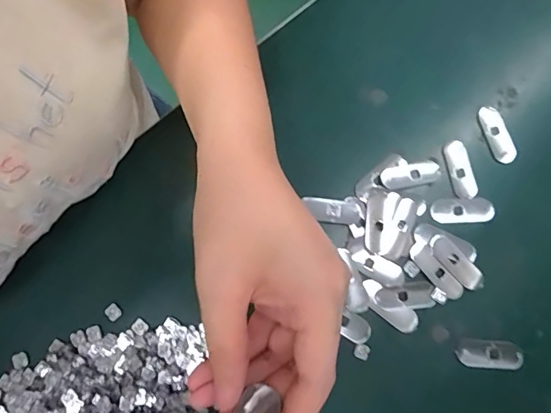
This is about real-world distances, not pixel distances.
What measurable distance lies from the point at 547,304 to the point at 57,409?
0.38 metres

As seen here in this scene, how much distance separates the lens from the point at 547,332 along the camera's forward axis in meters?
0.34

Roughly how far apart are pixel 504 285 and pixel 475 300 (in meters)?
0.03

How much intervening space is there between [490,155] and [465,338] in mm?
153

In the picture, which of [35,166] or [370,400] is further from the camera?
[370,400]

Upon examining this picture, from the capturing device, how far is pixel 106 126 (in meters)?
0.28

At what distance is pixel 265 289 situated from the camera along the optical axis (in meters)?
0.18

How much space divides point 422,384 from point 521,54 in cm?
29.4

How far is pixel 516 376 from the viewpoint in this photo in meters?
0.33

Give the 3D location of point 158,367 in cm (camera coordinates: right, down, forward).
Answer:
(-8.7, 12.0, 32.3)

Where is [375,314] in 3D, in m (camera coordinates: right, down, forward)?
(0.077, 0.083, 0.336)

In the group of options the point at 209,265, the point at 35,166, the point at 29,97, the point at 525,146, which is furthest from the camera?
the point at 525,146

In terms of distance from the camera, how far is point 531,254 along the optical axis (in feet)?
1.16

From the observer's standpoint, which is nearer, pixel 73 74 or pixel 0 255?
pixel 73 74

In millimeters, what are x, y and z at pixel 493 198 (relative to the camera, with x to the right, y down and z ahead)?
(180, -7, 359)

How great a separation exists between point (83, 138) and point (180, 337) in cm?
16.1

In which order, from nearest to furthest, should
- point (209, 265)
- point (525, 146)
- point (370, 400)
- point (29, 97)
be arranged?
point (209, 265) < point (29, 97) < point (370, 400) < point (525, 146)

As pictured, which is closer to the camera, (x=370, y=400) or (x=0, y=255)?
(x=0, y=255)

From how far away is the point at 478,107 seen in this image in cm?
37.4

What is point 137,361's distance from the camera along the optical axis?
32.3cm

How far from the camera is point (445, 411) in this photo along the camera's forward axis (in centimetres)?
32.6

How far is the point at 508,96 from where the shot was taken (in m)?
0.37

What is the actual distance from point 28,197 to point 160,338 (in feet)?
0.46
